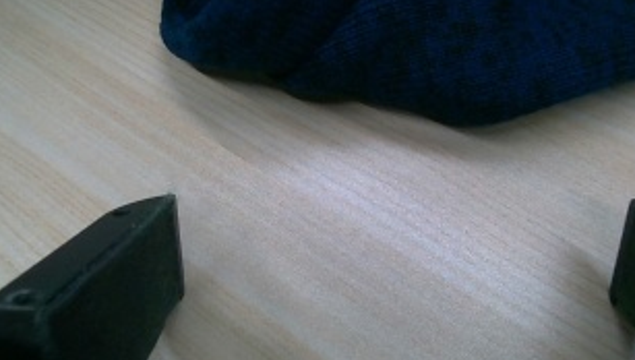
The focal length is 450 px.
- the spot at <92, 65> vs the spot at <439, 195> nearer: The spot at <439, 195>
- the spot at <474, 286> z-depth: 9.9 cm
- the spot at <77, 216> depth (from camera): 11.4 cm
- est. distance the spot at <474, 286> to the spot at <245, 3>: 8.6 cm
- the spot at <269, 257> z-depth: 10.6 cm
